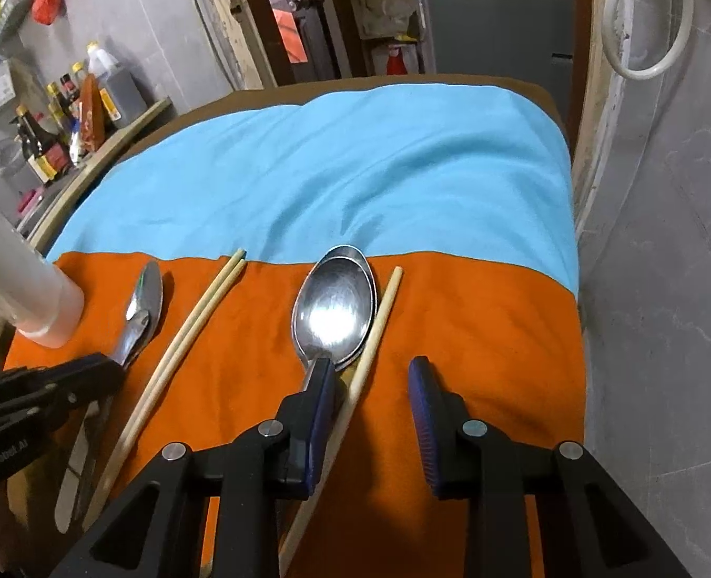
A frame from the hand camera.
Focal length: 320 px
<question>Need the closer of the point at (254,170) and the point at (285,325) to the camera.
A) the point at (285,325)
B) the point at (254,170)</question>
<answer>A</answer>
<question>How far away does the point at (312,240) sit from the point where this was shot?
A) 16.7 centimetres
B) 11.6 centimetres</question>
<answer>A</answer>
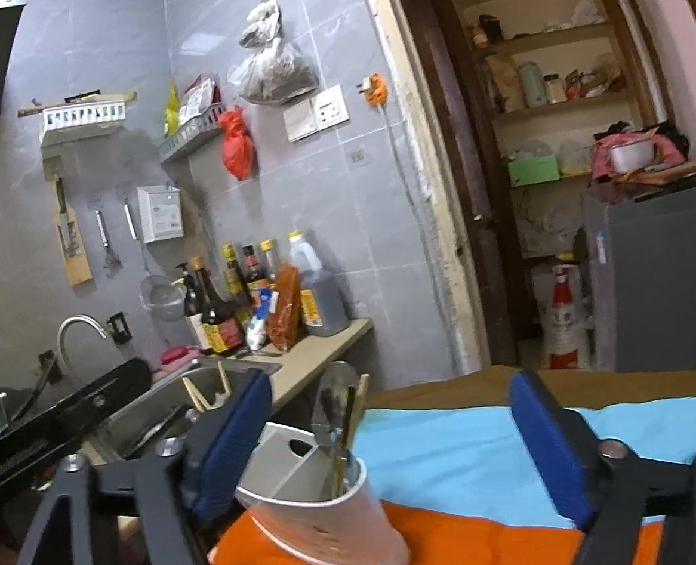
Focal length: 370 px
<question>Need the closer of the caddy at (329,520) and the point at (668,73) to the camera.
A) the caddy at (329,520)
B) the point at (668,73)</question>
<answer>A</answer>
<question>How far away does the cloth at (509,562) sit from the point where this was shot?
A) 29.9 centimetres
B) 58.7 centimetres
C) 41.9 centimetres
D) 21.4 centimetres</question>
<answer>D</answer>
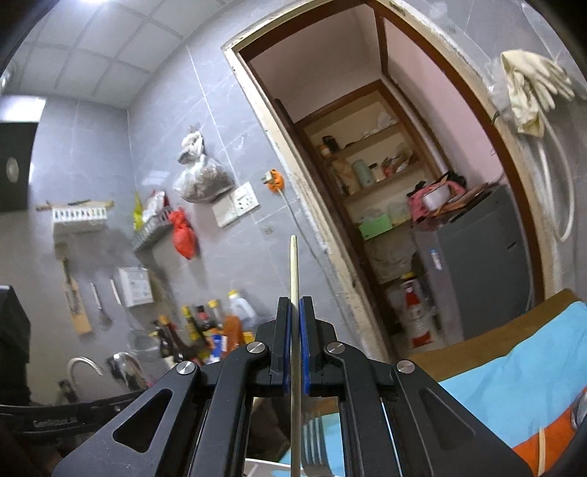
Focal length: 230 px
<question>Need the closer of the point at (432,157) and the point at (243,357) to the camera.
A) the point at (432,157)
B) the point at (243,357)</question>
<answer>B</answer>
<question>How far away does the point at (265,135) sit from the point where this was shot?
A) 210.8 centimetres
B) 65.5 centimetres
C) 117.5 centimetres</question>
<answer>B</answer>
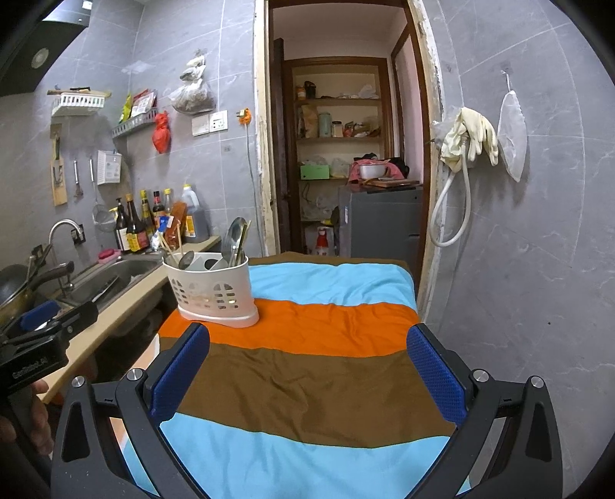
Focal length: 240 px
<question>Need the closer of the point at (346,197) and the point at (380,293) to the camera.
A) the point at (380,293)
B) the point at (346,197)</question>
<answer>A</answer>
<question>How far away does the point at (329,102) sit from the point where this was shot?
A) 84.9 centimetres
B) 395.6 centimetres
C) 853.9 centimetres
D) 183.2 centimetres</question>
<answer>D</answer>
